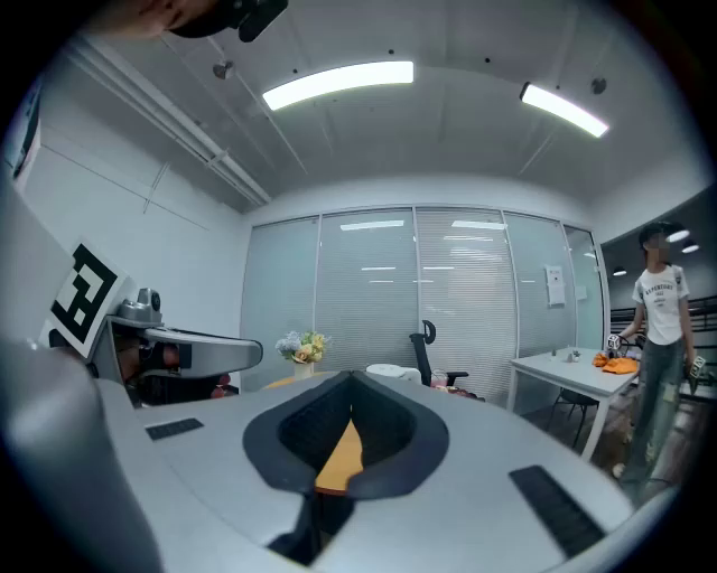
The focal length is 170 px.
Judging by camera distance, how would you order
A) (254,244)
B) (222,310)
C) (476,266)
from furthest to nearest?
(254,244) > (222,310) > (476,266)

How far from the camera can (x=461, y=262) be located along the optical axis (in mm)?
1544

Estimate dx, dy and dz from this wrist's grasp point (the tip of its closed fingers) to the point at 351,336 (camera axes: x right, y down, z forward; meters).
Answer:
(-0.052, 0.426, 1.522)

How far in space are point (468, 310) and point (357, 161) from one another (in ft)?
7.395

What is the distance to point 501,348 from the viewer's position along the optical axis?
4.372 ft

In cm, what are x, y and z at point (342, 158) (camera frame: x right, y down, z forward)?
(-20.8, -180.5, 200.2)

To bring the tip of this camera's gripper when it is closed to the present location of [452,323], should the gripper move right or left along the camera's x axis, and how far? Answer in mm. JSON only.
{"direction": "right", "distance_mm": 915}

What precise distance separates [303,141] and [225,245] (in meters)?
1.804

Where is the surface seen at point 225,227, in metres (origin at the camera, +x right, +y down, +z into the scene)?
(-1.770, -0.813, 1.865)

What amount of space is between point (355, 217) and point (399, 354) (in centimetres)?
152.1

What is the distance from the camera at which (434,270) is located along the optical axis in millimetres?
1584

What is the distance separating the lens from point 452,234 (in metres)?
1.603

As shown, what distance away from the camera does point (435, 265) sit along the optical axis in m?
1.587

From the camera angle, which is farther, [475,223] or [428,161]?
[428,161]

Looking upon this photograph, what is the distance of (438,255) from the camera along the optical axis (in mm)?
1597

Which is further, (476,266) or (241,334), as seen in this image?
(241,334)

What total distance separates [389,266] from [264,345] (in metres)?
1.662

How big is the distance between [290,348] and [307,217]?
1.766 m

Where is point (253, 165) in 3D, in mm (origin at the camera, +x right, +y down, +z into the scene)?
(-1582, -1885, 2003)

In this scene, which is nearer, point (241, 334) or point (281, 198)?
point (241, 334)

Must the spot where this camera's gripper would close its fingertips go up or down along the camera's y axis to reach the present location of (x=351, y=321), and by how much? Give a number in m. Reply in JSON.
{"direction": "down", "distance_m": 0.284}

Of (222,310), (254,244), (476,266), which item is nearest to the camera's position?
(476,266)

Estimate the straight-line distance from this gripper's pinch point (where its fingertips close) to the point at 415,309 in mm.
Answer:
1566

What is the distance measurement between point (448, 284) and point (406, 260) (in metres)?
0.488

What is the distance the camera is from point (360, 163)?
194.4 cm

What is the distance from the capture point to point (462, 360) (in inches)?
55.00

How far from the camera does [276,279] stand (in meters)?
1.870
